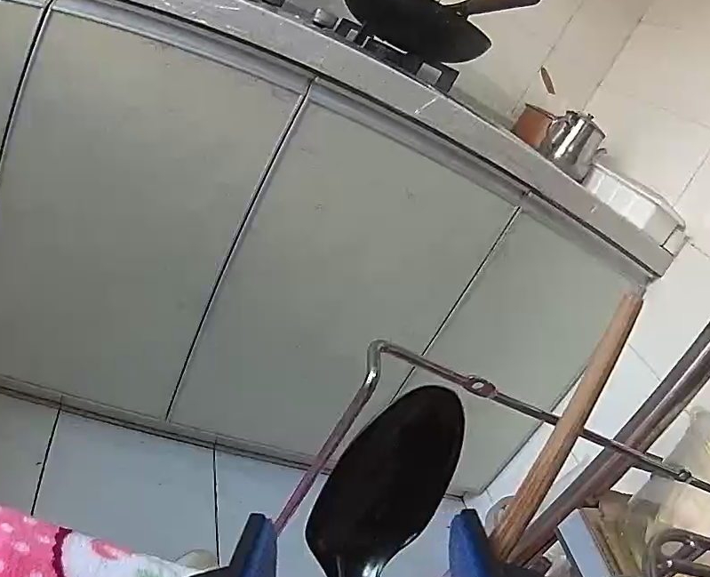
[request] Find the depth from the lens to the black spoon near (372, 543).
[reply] 0.108 m
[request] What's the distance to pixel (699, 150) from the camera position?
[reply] 1.013 m
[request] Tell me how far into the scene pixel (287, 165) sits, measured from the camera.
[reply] 0.787 m
